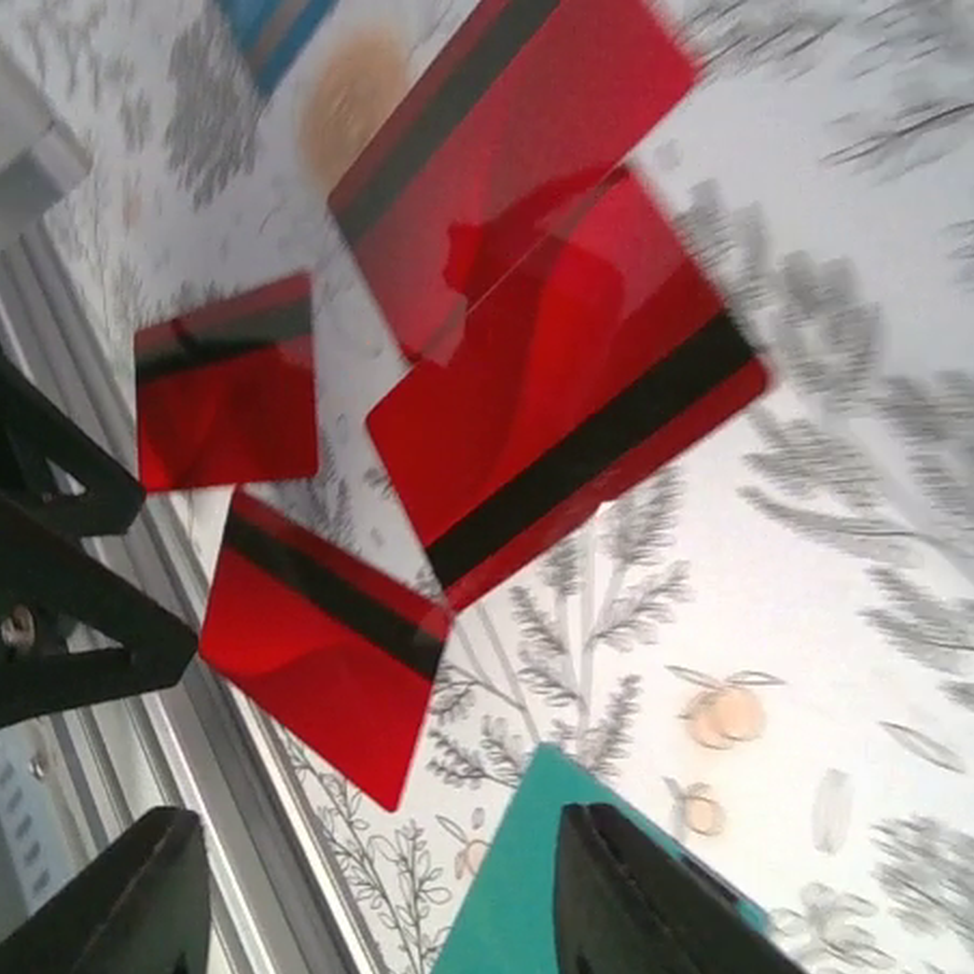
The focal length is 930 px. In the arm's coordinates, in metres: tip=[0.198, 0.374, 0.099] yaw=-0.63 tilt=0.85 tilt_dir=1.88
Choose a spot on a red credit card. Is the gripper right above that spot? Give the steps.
Red credit card: pixel (595, 367)
Spot straight below the gripper: (753, 723)
Error right in the image: about -0.029 m
Error up in the image: about 0.065 m
Image right, in the arm's axes = (cos(yaw), sin(yaw)) = (cos(-0.63), sin(-0.63)) = (0.808, -0.589)
Image up, in the arm's axes = (-sin(yaw), cos(yaw)) = (0.589, 0.808)
Move = error right * image right + error up * image up = -0.029 * (0.808, -0.589) + 0.065 * (0.589, 0.808) = (0.015, 0.070) m
Goal = tip + move = (0.198, 0.374) + (0.015, 0.070) = (0.213, 0.444) m
Length of the move = sqrt(0.015^2 + 0.070^2) = 0.072 m
Lined up (within 0.02 m)? 0.072 >= 0.02, so no
